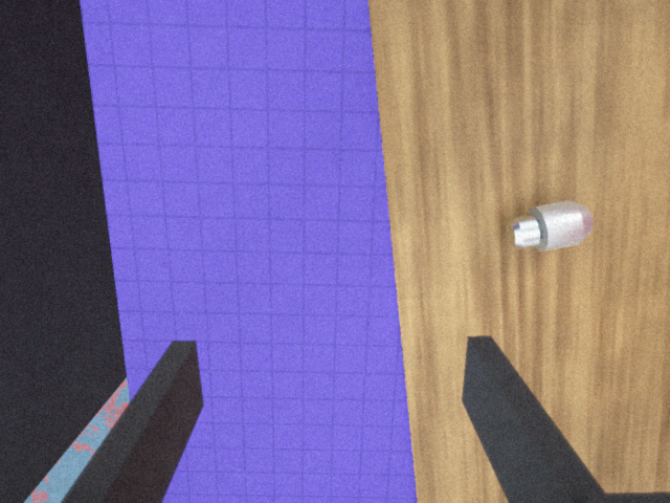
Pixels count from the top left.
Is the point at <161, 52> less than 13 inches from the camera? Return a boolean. true
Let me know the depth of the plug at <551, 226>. 8.5 inches
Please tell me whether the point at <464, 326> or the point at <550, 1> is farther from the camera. the point at <464, 326>
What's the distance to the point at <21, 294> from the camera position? 21.8 inches
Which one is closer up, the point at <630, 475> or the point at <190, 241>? the point at <190, 241>
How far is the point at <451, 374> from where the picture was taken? 10.5 inches
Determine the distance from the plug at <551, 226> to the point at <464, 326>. 3.0 inches
